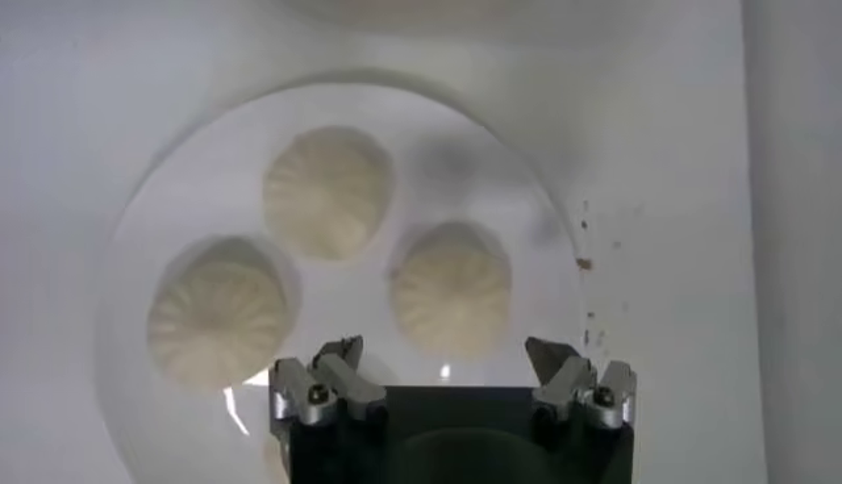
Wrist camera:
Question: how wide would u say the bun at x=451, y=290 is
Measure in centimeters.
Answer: 8.8 cm.

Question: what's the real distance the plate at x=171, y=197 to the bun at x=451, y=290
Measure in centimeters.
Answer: 19.5 cm.

